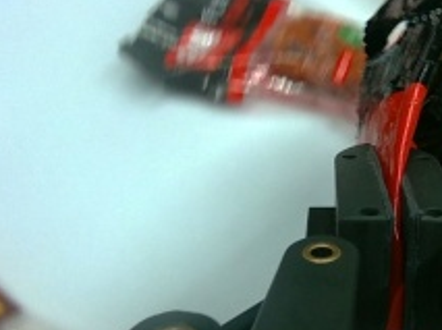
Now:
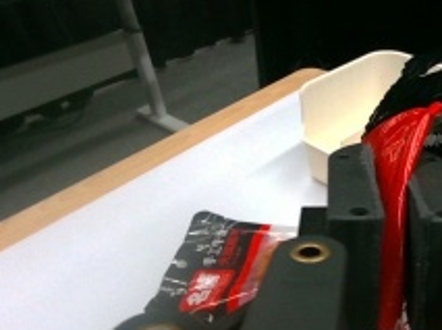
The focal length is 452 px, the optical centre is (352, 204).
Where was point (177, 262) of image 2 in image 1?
[164, 8]
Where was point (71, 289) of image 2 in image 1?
[13, 10]
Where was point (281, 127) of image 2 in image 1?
out of view
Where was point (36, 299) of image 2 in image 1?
out of view
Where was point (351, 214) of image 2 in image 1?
on the gripper
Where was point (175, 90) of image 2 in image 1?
out of view
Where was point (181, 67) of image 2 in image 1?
out of view
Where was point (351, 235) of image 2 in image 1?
on the gripper
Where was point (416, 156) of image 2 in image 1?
moved
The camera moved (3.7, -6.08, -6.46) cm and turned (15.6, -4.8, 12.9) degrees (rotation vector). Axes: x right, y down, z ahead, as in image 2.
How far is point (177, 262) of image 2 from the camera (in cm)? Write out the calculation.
Same point in image 1: (164, 8)
Lens distortion: small
With the camera's turn undone = (164, 8) rotated by (-15.6, 4.8, -12.9) degrees = (195, 182)
Parallax in y = 182 − 262 = -80 px
Pixels from centre = 182 − 204 = -22 px
Depth = (focal length × move down − pixels from centre × move ahead) / parallax = (452 × (-6.08) − (-22) × (-6.46)) / (-80) = (-2748.16 − 142.12) / (-80) = -2890.28 / (-80) = 36.1 cm
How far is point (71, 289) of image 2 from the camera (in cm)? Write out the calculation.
Same point in image 1: (13, 10)
Lens distortion: small
With the camera's turn undone = (13, 10) rotated by (-15.6, 4.8, -12.9) degrees = (66, 215)
Parallax in y = 215 − 289 = -74 px
Pixels from centre = 215 − 204 = 11 px
Depth = (focal length × move down − pixels from centre × move ahead) / parallax = (452 × (-6.08) − 11 × (-6.46)) / (-74) = (-2748.16 − (-71.06)) / (-74) = -2677.1 / (-74) = 36.2 cm
